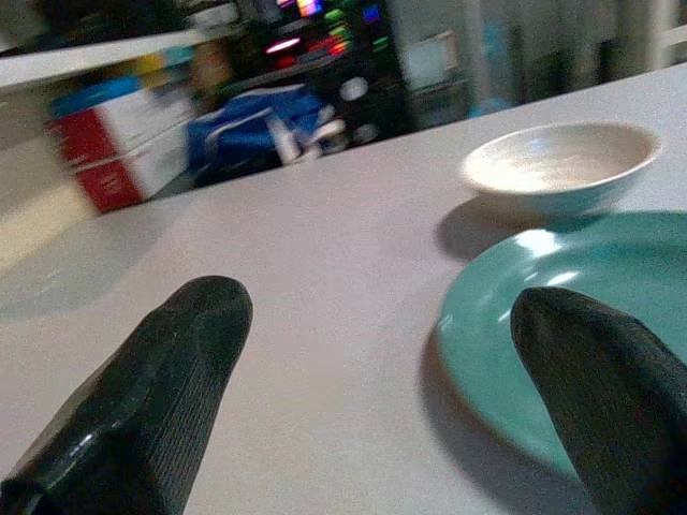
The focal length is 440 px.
I want to know how far the spot at [648, 143] is from the camera. Use mm.

~315 mm

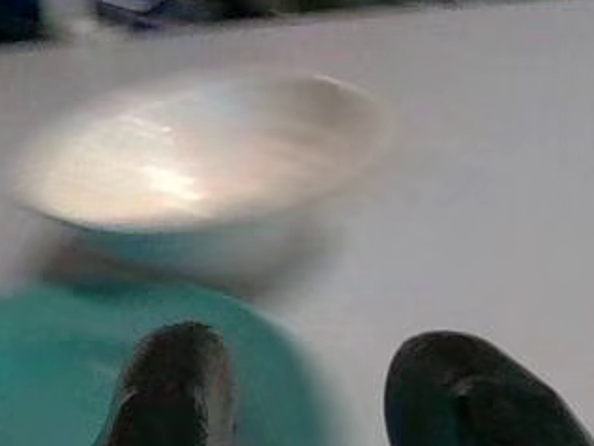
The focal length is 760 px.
I want to know how far the spot at [431, 362] is from the camera. Use mm.

~89 mm

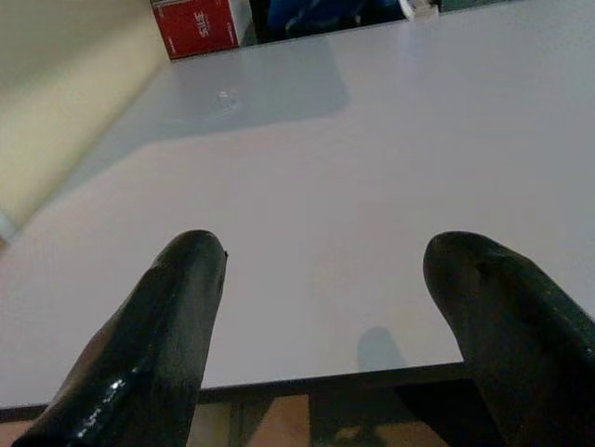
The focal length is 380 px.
I want to know how far the spot at [348, 125] is from the camera. Use mm.

~346 mm

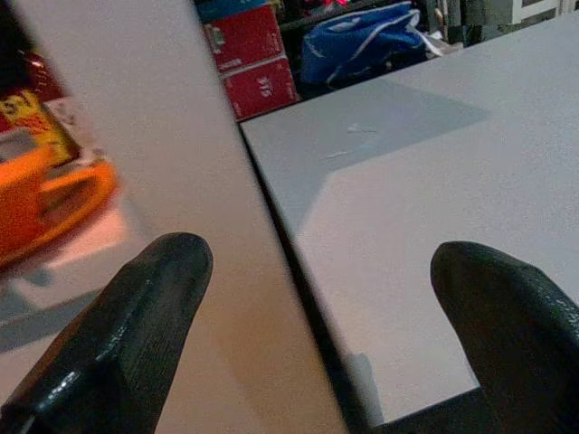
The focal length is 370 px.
I want to know how far the spot at [555, 316] is from the camera. Use mm.

~63 mm

